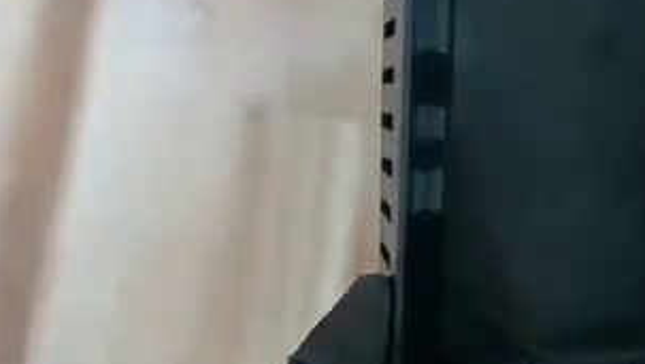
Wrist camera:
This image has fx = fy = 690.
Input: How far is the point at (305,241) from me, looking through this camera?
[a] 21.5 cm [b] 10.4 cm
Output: [a] 21.5 cm
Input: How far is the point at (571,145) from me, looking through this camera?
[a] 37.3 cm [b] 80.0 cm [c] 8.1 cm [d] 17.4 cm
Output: [d] 17.4 cm
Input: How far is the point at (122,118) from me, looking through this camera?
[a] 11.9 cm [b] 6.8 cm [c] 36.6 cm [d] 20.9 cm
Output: [d] 20.9 cm
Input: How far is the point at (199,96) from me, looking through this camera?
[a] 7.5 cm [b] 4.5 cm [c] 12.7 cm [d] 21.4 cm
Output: [d] 21.4 cm
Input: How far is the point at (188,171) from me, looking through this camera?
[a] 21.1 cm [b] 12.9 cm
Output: [a] 21.1 cm
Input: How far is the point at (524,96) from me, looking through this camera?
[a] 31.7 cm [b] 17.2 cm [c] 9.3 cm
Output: [b] 17.2 cm
